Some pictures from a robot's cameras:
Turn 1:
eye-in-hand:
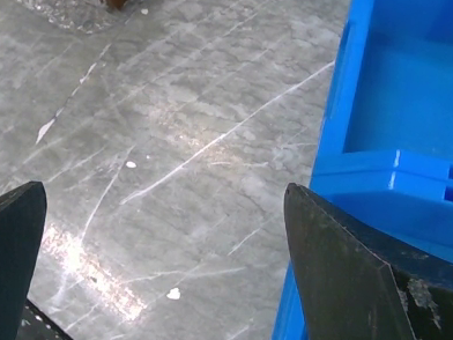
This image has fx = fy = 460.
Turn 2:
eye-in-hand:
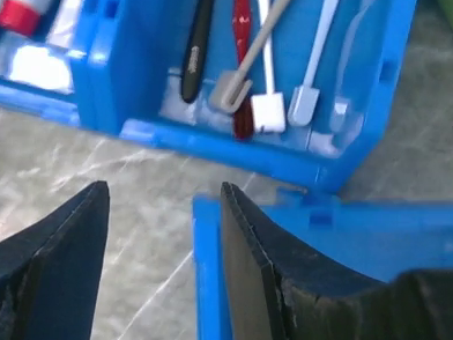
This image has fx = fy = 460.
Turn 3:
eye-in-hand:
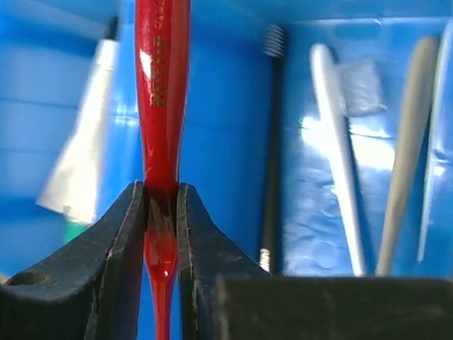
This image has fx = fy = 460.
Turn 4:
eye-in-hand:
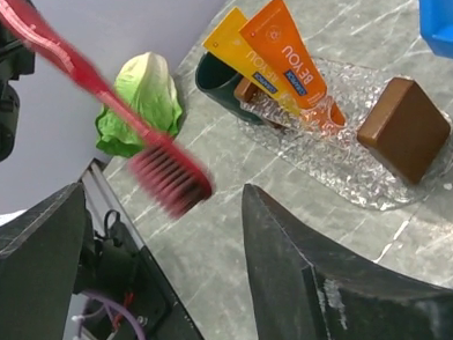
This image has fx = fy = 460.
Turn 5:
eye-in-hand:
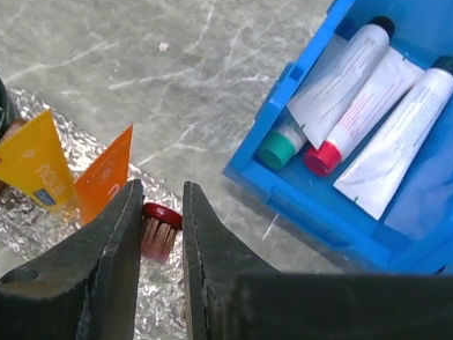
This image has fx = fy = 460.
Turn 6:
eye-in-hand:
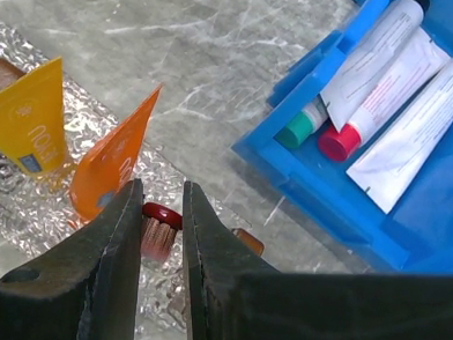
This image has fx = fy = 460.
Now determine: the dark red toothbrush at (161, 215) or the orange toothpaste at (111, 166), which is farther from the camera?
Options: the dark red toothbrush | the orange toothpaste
the orange toothpaste
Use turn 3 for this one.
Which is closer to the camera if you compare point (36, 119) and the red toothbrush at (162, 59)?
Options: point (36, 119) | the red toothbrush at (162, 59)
the red toothbrush at (162, 59)
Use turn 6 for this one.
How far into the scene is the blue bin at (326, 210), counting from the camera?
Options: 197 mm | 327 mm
327 mm
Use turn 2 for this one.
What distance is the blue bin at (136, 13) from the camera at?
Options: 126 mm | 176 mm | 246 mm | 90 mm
246 mm
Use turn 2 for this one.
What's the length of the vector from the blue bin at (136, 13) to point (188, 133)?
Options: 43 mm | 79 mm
79 mm
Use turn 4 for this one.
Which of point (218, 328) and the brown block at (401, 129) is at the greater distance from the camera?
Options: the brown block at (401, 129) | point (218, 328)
point (218, 328)
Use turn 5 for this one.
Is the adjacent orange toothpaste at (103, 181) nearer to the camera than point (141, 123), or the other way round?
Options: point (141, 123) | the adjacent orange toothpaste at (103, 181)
the adjacent orange toothpaste at (103, 181)
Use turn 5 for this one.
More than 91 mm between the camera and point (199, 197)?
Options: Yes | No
Yes
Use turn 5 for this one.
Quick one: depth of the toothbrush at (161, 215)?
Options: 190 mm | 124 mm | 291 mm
124 mm
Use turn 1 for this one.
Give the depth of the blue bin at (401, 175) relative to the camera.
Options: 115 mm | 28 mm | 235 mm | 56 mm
235 mm
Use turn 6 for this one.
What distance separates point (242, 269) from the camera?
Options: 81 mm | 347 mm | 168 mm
81 mm
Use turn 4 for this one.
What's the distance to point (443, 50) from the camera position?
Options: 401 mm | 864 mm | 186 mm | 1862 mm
401 mm
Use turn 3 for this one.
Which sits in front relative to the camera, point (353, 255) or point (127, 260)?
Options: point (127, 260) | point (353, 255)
point (127, 260)
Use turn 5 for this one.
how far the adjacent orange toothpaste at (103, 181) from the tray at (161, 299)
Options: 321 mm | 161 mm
161 mm
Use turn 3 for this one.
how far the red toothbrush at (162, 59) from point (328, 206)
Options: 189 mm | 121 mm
189 mm
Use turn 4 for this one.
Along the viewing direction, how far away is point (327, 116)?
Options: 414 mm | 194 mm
414 mm
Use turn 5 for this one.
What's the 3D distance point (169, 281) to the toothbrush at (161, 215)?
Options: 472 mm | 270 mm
270 mm
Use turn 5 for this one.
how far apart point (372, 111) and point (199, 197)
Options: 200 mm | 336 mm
336 mm
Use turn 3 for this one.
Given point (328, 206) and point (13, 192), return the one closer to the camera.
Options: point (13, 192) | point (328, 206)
point (328, 206)
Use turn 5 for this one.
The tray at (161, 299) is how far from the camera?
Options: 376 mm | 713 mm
376 mm
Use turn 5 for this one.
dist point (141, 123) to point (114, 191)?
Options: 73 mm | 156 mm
156 mm
